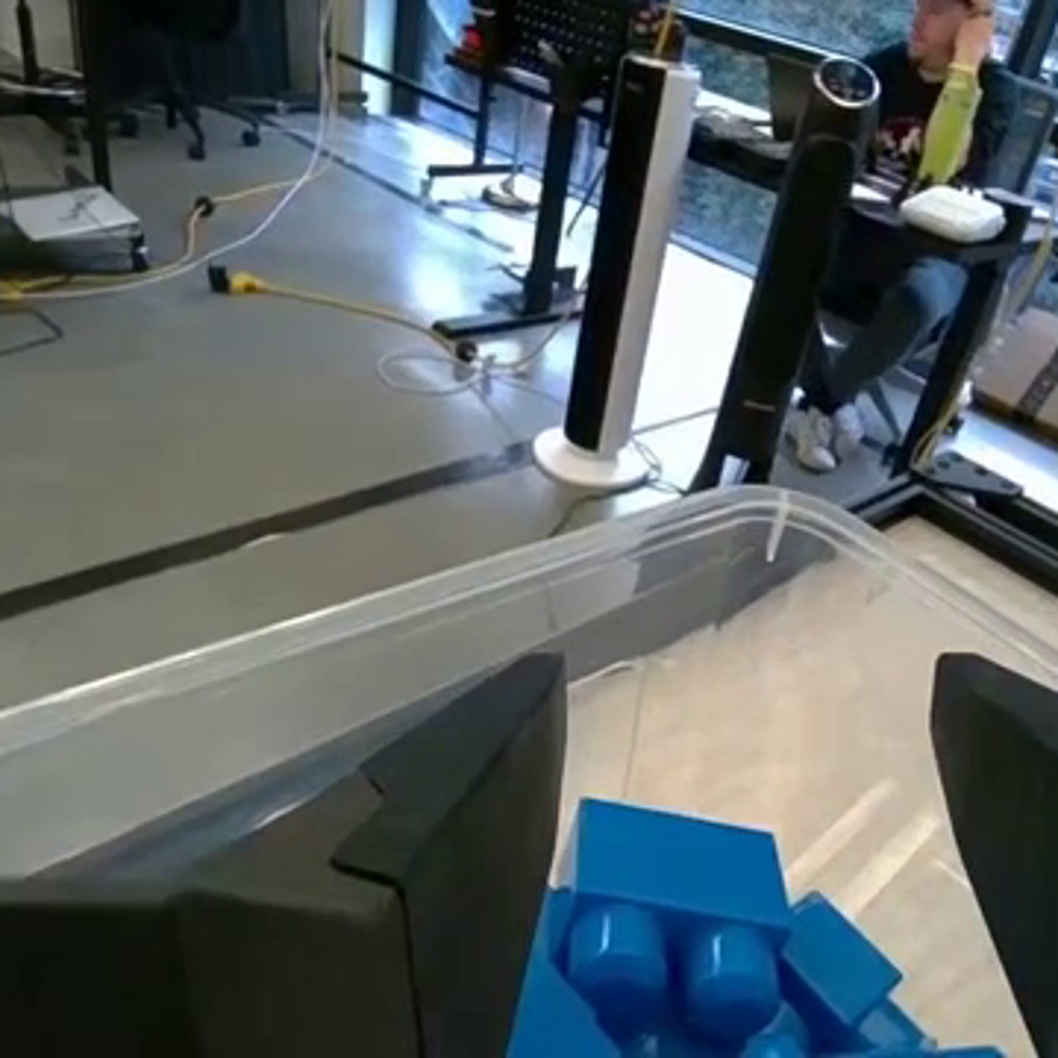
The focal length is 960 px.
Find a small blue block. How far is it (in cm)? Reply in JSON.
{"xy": [733, 997], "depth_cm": 25.9}
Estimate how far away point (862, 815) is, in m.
0.396
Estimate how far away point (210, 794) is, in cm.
19.8
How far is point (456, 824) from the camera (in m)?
0.070
